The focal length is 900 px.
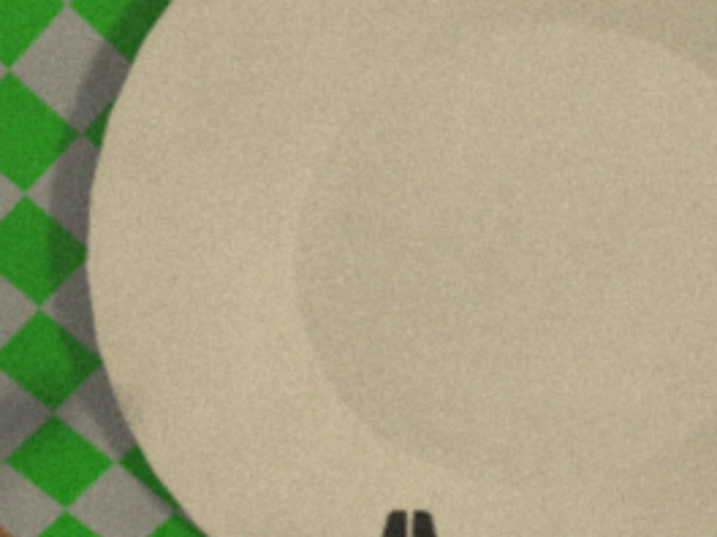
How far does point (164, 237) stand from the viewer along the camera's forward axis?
22.3 centimetres

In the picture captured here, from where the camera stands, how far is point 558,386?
0.245 metres

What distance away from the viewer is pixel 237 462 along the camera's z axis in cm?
24.7

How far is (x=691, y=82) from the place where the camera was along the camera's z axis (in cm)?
21.2

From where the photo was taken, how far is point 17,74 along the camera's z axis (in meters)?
0.224

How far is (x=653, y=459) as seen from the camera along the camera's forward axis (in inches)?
9.93

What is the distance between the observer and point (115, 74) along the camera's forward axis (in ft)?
0.731

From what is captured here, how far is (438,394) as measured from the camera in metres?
0.248
